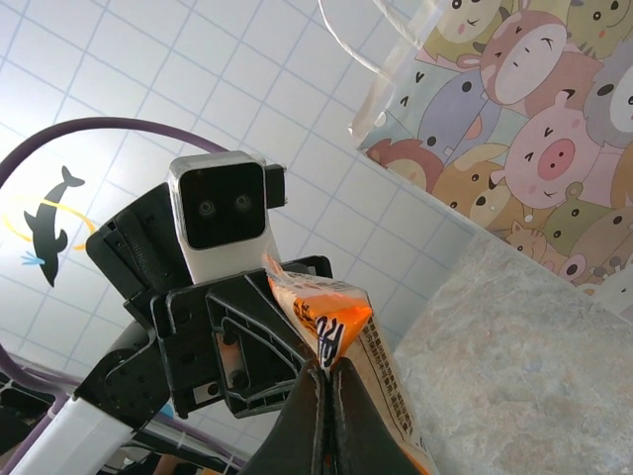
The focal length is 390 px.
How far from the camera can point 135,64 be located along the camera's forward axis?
0.554 metres

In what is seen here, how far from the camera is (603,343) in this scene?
0.320 metres

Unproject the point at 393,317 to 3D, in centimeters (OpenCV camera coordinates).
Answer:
(12.7, 13.8, 67.4)

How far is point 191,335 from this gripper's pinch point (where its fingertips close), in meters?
0.116

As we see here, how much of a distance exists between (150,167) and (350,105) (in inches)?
12.56

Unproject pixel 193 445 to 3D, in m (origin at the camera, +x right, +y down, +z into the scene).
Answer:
(-0.214, 0.351, 0.648)

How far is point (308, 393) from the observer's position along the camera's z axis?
7.5cm

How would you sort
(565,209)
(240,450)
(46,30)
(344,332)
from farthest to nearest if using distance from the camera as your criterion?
(240,450)
(46,30)
(565,209)
(344,332)

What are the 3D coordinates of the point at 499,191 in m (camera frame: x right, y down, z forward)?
(0.117, -0.030, 0.251)

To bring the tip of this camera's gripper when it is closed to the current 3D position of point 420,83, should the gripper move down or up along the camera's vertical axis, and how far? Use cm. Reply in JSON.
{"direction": "up", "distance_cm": 12.5}

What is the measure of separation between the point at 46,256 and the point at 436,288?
0.634 meters

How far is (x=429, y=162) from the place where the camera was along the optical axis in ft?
0.797

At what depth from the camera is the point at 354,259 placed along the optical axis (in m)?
0.646

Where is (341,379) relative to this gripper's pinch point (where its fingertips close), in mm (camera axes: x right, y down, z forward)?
(2, -6, -16)

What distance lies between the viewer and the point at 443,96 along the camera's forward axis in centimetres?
22.9

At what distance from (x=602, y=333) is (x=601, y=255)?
0.320 ft

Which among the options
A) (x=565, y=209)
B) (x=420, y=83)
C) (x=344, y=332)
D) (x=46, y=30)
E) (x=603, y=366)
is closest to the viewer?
(x=344, y=332)

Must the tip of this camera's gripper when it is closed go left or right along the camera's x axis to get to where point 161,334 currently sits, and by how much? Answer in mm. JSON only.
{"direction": "left", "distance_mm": 80}

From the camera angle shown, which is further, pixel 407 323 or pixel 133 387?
pixel 407 323

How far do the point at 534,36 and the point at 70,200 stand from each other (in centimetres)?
62.6

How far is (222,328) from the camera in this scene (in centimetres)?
17.8

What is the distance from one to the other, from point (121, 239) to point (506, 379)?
14.83 inches

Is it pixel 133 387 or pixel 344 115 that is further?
pixel 344 115

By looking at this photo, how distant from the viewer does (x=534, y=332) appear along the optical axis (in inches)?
15.36

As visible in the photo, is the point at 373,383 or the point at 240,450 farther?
the point at 240,450

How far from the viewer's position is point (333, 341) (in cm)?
8.3

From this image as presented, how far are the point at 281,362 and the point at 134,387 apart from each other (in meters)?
0.148
